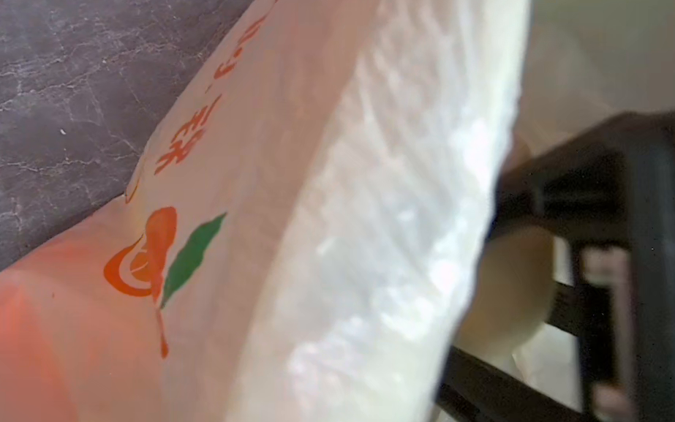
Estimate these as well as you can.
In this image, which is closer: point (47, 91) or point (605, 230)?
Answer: point (605, 230)
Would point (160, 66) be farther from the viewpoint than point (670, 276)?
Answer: yes
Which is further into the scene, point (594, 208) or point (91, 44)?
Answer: point (91, 44)
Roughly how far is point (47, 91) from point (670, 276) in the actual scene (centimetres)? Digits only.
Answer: 29.1
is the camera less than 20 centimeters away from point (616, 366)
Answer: yes
